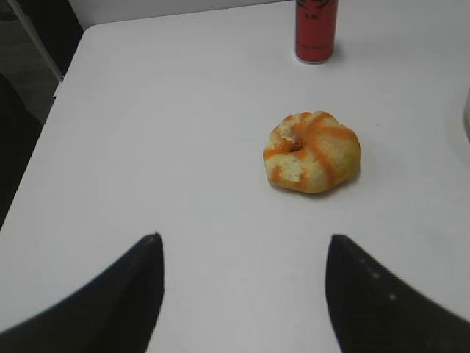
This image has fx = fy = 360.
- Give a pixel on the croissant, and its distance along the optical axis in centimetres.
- (313, 152), 34 centimetres
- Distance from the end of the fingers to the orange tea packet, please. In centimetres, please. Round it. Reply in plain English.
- This photo doesn't show any orange tea packet.
